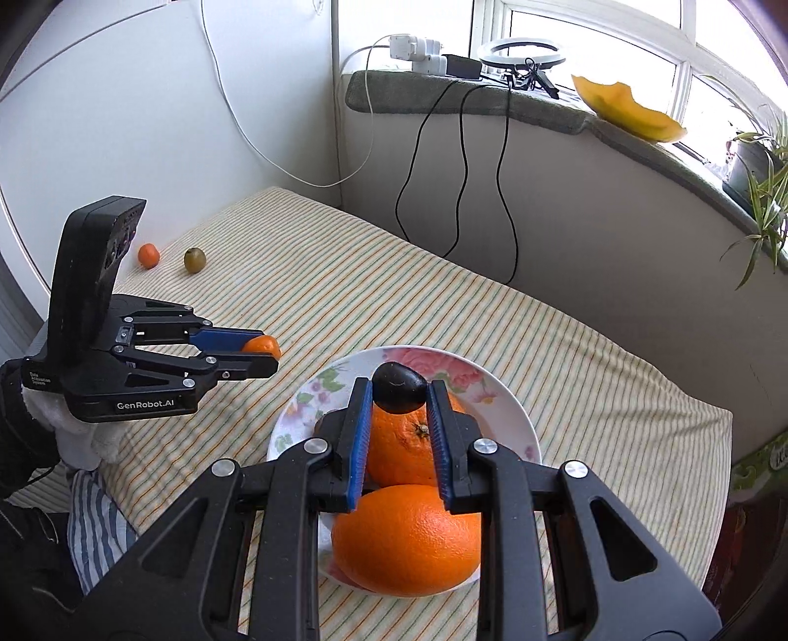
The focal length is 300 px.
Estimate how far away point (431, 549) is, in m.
0.099
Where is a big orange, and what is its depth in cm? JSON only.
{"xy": [409, 444], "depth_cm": 15.2}
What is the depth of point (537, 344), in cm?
27.3
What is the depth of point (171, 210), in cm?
37.1
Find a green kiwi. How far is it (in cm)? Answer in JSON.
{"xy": [195, 259], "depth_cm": 33.2}
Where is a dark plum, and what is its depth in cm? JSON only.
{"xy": [398, 387], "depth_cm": 12.0}
